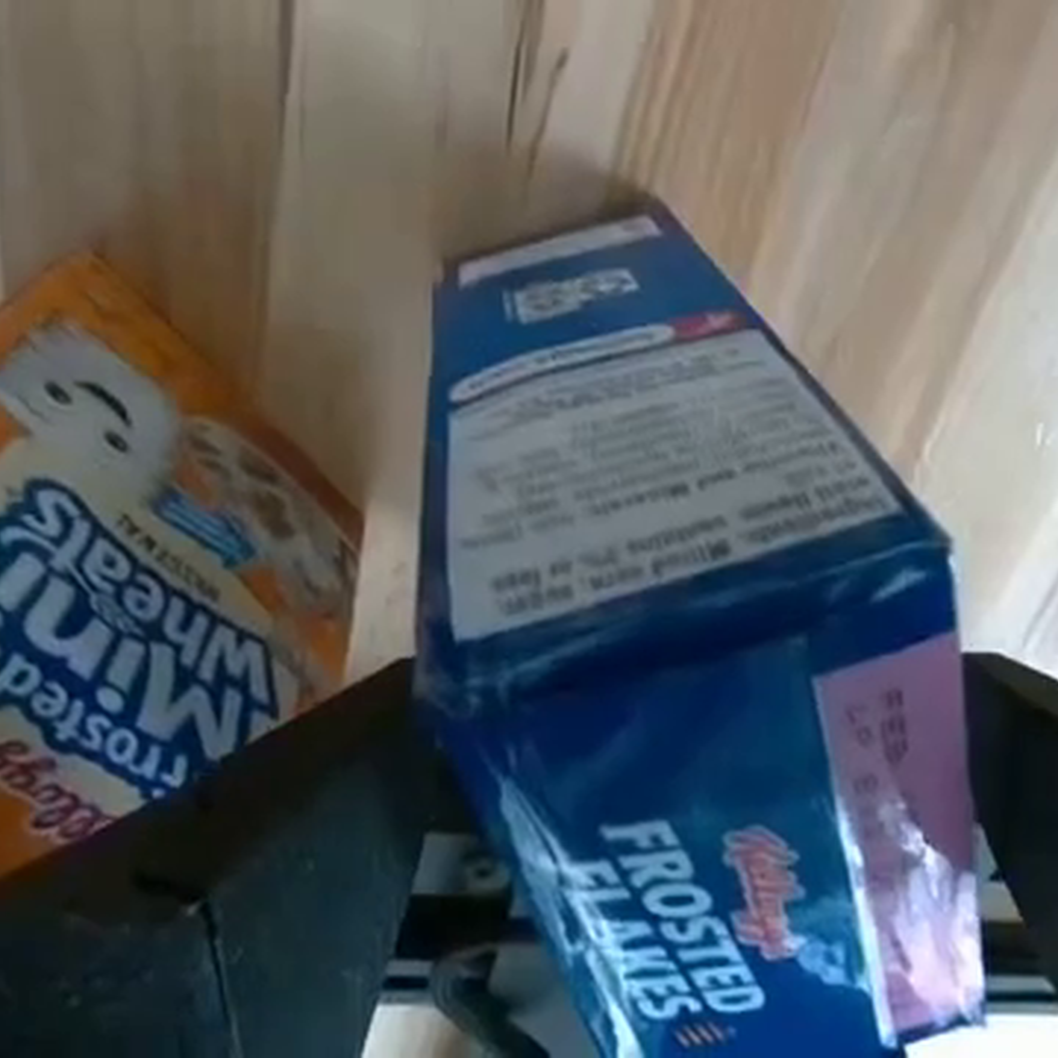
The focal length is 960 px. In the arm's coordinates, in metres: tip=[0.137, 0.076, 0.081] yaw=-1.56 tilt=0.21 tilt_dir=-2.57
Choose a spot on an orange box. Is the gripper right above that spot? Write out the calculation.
Orange box: pixel (16, 612)
Spot straight below the gripper: (619, 380)
Error right in the image ≈ -0.077 m
Error up in the image ≈ 0.009 m, after correcting for the viewing angle (in raw pixels, the point is below the landing spot)
Image right, in the arm's axes = (cos(yaw), sin(yaw)) = (cos(-1.56), sin(-1.56)) = (0.011, -1.000)
Image up, in the arm's axes = (-sin(yaw), cos(yaw)) = (1.000, 0.011)
Move = error right · image right + error up · image up = -0.077 · (0.011, -1.000) + 0.009 · (1.000, 0.011) = (0.008, 0.077) m
Goal = tip + move = (0.137, 0.076) + (0.008, 0.077) = (0.145, 0.153) m
Distance to move = √(0.008² + 0.077²) = 0.077 m
Lined up (within 0.02 m)? 0.077 ≥ 0.02, so no
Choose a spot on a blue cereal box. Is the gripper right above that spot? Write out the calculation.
Blue cereal box: pixel (689, 627)
Spot straight below the gripper: (619, 380)
Error right in the image ≈ -0.008 m, after correcting for the viewing angle (in raw pixels, the point is right of the landing spot)
Error up in the image ≈ 0.027 m, after correcting for the viewing angle (in raw pixels, the point is below the landing spot)
Image right, in the arm's axes = (cos(yaw), sin(yaw)) = (cos(-1.56), sin(-1.56)) = (0.011, -1.000)
Image up, in the arm's axes = (-sin(yaw), cos(yaw)) = (1.000, 0.011)
Move = error right · image right + error up · image up = -0.008 · (0.011, -1.000) + 0.027 · (1.000, 0.011) = (0.027, 0.008) m
Goal = tip + move = (0.137, 0.076) + (0.027, 0.008) = (0.164, 0.084) m
Distance to move = √(0.027² + 0.008²) = 0.028 m
Lined up (within 0.02 m)? 0.028 ≥ 0.02, so no
